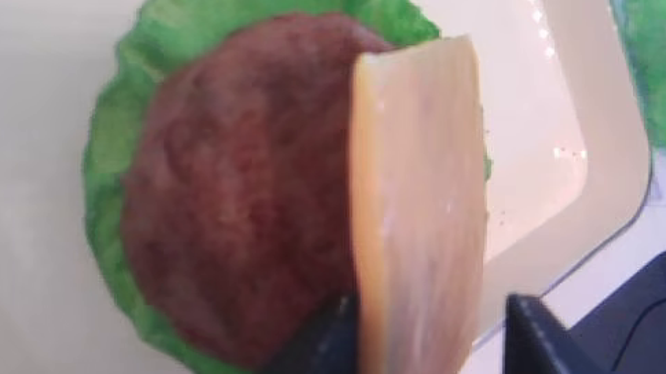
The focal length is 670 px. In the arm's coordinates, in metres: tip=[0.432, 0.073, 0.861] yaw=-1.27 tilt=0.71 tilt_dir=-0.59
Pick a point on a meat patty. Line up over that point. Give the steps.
Meat patty: at (237, 238)
Where the gripper would land: (328, 292)
Error right in the image ~ -0.022 m
Error up in the image ~ 0.014 m
Image right, in the arm's axes = (cos(yaw), sin(yaw)) = (cos(-1.27), sin(-1.27)) = (0.296, -0.955)
Image up, in the arm's axes = (-sin(yaw), cos(yaw)) = (0.955, 0.296)
Move = error right * image right + error up * image up = -0.022 * (0.296, -0.955) + 0.014 * (0.955, 0.296) = (0.007, 0.025) m
New position = tip + move = (0.432, 0.073) + (0.007, 0.025) = (0.439, 0.098) m
Distance to move = sqrt(0.007**2 + 0.025**2) = 0.026 m
Lined up before moving (within 0.02 m)? 0.026 >= 0.02, so no
